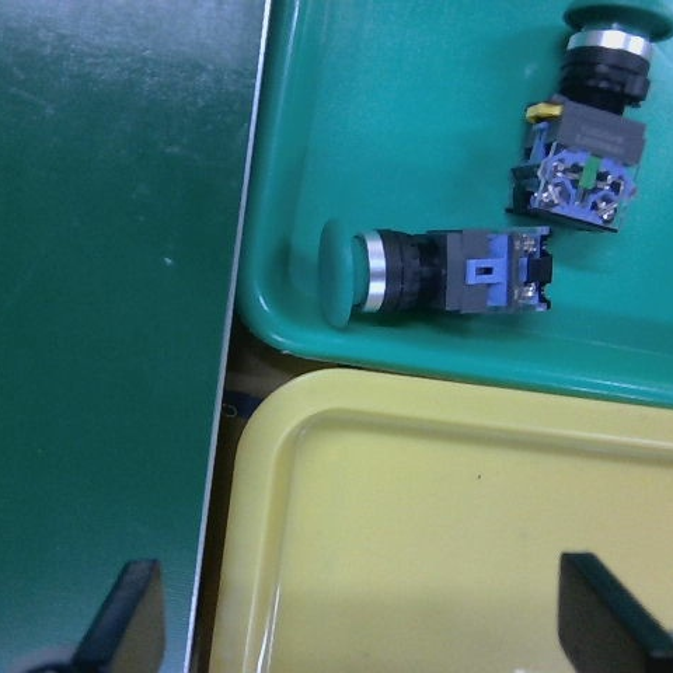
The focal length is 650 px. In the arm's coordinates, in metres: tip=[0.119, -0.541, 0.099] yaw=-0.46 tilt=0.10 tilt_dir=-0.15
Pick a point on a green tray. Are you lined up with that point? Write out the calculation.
Green tray: at (391, 108)
Where the gripper would land: (314, 461)
Gap right in the image ≈ 0.033 m
Gap up in the image ≈ 0.137 m
Image right, in the arm's axes = (cos(yaw), sin(yaw)) = (cos(-0.46), sin(-0.46)) = (0.896, -0.444)
Image up, in the arm's axes = (-sin(yaw), cos(yaw)) = (0.444, 0.896)
Move = gap right × image right + gap up × image up = 0.033 × (0.896, -0.444) + 0.137 × (0.444, 0.896) = (0.090, 0.108) m
New position = tip + move = (0.119, -0.541) + (0.090, 0.108) = (0.209, -0.433) m
Length of the move = √(0.090² + 0.108²) = 0.141 m
Lined up (within 0.02 m)? 0.141 ≥ 0.02, so no
